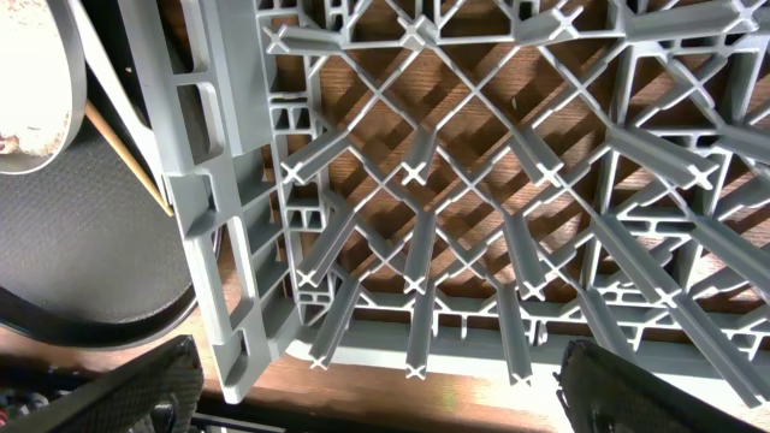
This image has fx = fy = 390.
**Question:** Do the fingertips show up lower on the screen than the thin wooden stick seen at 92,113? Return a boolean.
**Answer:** True.

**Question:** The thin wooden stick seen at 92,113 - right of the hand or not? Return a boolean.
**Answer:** false

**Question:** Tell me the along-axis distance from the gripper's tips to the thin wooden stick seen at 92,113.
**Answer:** It's 20.9 centimetres.

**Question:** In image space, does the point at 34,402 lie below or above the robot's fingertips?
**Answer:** In the shot, the point at 34,402 is below the robot's fingertips.

